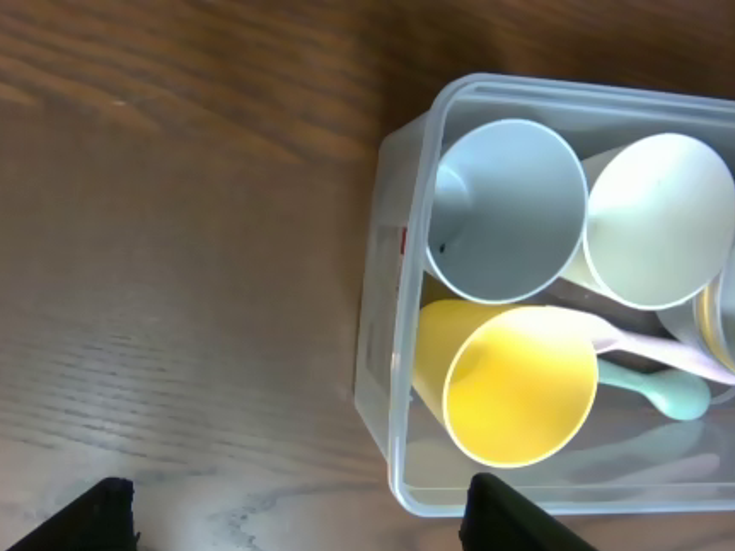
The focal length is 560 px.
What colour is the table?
The table is brown.
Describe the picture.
A clear plastic container holding several cups and pastel spoon-like utensils sits on a wooden surface, with dark gripper fingers at the bottom edge.
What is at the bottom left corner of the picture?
A black gripper finger
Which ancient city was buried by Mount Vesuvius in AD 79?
Pompeii was buried by the eruption of Mount Vesuvius in AD 79.
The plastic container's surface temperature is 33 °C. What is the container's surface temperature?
33 °C
Is the yellow cup at 520,384 located on the left relative to the gripper in this image? (yes/no)
no
